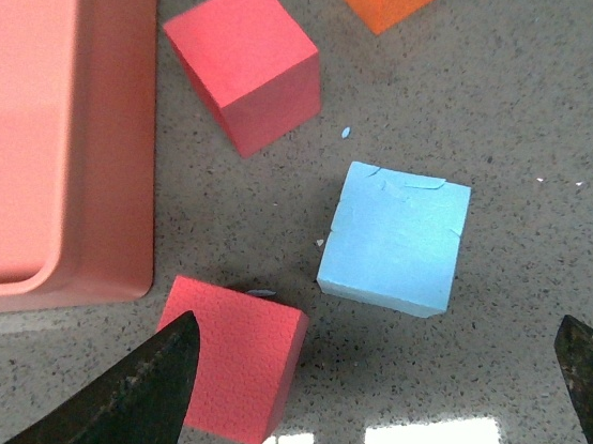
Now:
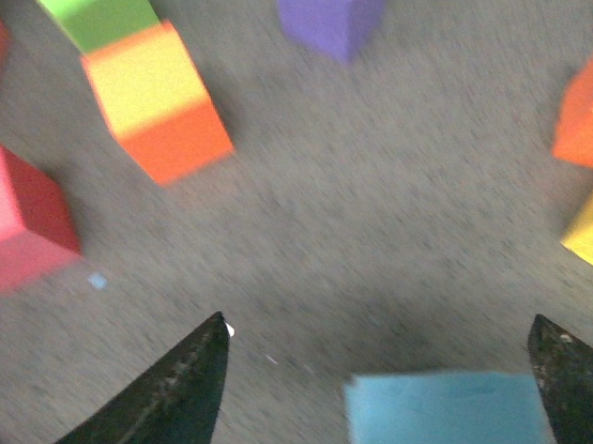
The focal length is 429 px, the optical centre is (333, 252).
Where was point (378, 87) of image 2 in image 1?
out of view
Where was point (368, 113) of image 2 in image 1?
out of view
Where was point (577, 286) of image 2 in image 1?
out of view
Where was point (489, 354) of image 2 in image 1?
out of view
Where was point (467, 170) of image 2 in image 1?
out of view
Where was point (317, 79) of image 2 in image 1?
out of view
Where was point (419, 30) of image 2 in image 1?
out of view
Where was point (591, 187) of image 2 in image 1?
out of view
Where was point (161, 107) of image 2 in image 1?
out of view
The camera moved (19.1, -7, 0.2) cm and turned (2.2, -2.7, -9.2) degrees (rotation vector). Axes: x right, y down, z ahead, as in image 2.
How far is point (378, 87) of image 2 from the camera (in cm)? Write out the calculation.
In image 1: out of view, so can't triangulate
Depth ≈ 30.9 cm
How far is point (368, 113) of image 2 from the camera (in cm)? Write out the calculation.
In image 1: out of view, so can't triangulate
Depth ≈ 30.3 cm
